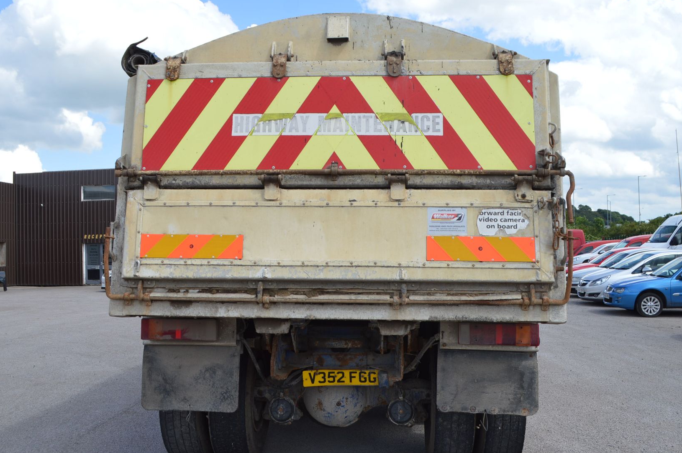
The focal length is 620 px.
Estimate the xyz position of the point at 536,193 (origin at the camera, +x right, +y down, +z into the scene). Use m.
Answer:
(1.19, -0.20, 3.79)

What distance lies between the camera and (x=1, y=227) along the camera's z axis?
32.6m

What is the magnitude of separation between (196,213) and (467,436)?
246cm

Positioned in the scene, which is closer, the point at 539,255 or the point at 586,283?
the point at 539,255

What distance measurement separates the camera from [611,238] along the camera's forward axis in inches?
2015

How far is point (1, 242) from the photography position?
32.6 meters

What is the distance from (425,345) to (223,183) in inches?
67.9

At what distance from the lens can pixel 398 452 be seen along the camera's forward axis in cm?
503

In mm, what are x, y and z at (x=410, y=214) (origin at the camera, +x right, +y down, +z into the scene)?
(425, -75, 3797)

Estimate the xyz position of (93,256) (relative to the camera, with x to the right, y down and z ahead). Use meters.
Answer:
(-13.69, 1.65, 34.08)

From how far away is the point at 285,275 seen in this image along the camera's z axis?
12.3 feet

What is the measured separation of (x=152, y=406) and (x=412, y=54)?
9.79 feet

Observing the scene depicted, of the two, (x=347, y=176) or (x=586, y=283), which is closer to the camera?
(x=347, y=176)

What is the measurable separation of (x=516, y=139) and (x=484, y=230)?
2.05 feet

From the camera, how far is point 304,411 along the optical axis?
581 centimetres

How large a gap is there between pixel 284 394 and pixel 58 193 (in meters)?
33.2

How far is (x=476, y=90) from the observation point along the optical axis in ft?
13.1

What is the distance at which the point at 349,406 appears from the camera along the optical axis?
176 inches

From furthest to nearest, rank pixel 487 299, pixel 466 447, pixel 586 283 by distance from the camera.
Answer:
pixel 586 283 → pixel 466 447 → pixel 487 299

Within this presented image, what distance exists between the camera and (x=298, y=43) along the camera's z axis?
4332 millimetres

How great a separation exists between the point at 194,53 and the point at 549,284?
2.83 metres

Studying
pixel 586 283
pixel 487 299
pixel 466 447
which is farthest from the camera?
pixel 586 283
